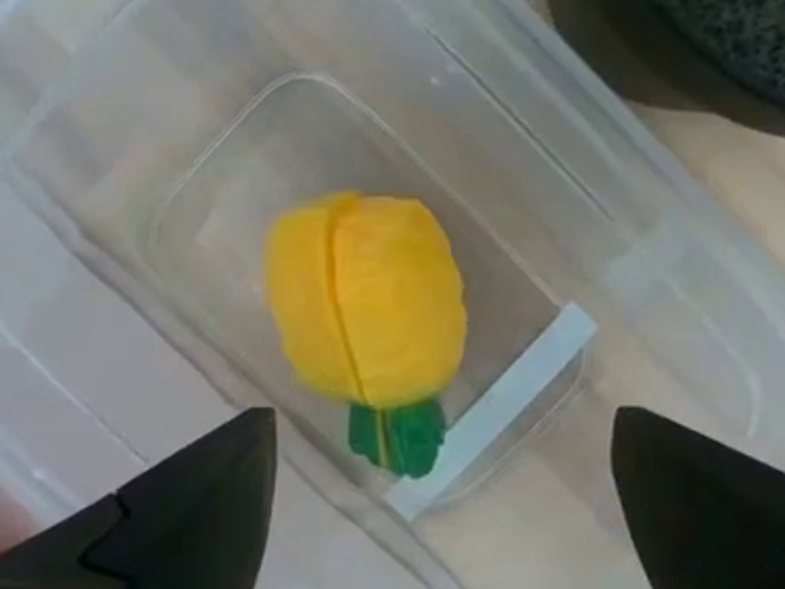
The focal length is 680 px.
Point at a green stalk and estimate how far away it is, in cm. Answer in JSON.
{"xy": [397, 437], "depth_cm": 17.9}
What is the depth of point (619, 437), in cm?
10.7
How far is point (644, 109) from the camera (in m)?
0.20
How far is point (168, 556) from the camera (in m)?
0.07
